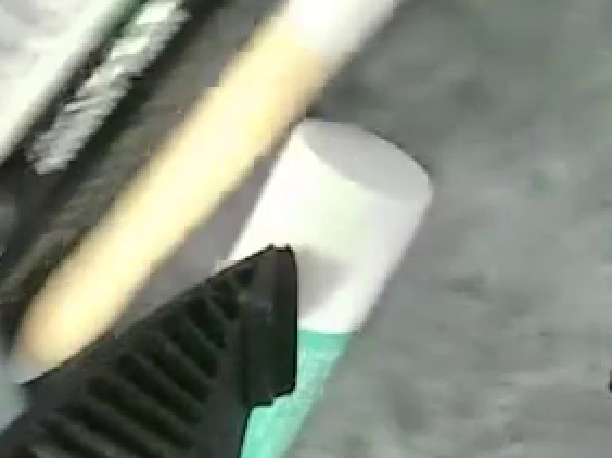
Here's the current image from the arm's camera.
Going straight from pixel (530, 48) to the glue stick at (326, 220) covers 4 centimeters.
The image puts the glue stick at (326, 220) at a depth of 12 centimeters.
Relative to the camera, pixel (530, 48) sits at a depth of 13 centimeters.
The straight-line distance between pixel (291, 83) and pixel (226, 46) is 2 centimeters.
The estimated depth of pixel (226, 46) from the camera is 13 centimeters.
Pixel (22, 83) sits 11 centimeters from the camera.
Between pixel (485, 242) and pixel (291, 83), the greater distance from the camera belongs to pixel (485, 242).
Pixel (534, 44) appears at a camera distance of 13 centimeters.
